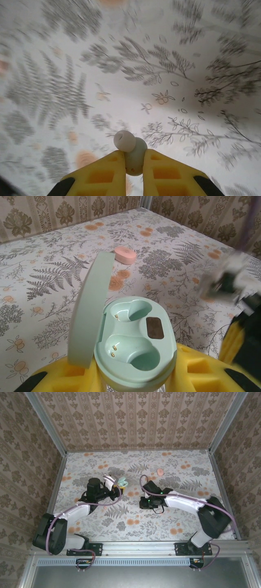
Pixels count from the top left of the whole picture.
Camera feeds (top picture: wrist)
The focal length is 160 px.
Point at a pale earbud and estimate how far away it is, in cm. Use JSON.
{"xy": [129, 149], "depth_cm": 8.6}
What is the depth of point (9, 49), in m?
0.215
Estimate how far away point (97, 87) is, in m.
0.164
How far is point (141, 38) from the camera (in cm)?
13.5
